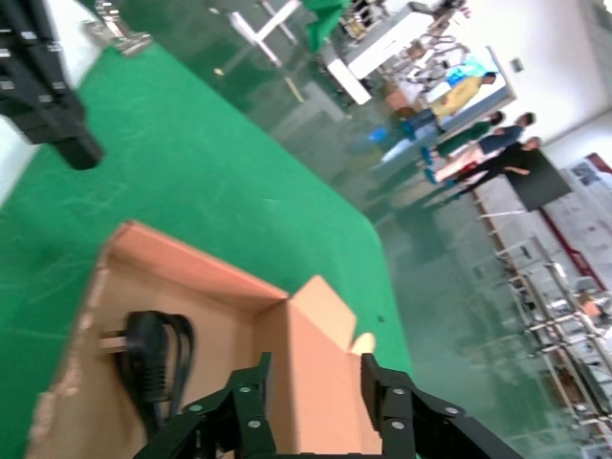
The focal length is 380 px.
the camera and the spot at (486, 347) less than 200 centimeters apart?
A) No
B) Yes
A)
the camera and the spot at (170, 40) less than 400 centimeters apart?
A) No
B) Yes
B)
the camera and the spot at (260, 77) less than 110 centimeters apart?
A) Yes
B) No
B)
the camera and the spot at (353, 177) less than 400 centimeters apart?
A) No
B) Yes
B)
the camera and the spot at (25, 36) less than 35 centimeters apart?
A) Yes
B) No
A)
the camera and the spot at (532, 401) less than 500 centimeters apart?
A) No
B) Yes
B)
